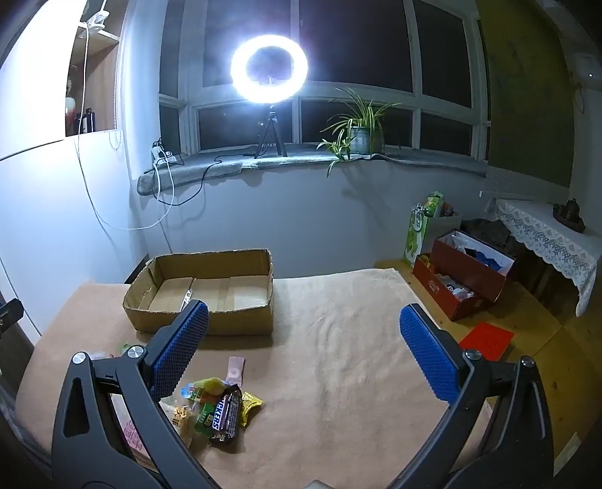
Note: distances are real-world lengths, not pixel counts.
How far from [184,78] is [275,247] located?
128.2 cm

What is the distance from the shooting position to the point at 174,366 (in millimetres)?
69

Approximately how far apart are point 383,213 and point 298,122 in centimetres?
90.3

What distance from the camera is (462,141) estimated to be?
4.924 feet

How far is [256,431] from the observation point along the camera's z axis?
0.627ft

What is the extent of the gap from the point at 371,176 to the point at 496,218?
727 mm

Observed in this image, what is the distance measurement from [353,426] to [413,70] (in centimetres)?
193.7

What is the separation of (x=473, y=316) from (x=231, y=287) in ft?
2.50

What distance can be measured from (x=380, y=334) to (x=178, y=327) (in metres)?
0.32

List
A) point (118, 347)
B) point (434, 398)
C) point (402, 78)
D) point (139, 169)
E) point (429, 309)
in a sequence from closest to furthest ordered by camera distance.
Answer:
point (434, 398), point (118, 347), point (429, 309), point (139, 169), point (402, 78)

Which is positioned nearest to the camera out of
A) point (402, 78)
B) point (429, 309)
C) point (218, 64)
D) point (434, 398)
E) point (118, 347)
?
point (434, 398)

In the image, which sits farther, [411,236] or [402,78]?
[402,78]

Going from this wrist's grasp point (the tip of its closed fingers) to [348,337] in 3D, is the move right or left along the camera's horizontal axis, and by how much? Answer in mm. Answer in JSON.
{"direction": "right", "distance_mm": 68}

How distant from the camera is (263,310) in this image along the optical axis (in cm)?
30.7

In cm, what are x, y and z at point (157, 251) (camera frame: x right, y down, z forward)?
(-60.1, 5.5, 82.5)

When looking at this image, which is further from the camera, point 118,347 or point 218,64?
point 218,64

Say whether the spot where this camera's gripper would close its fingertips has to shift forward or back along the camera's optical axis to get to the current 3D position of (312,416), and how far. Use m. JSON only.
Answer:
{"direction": "forward", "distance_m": 0.082}

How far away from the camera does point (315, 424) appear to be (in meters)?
0.20

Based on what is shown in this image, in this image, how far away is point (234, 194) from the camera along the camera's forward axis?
77.5cm

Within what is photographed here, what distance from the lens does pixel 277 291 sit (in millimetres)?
433

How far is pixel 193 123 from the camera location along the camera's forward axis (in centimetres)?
126.7

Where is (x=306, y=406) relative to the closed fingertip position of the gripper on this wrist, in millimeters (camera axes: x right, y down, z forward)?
(3, 165, 95)

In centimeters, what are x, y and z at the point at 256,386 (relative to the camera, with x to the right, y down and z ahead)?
(-6.0, 19.2, 25.0)

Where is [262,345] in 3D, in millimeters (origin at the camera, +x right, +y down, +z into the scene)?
(-59, 160, 316)

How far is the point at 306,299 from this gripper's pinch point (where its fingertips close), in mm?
291

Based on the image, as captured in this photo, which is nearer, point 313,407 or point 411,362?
point 313,407

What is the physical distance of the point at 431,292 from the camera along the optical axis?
2.402ft
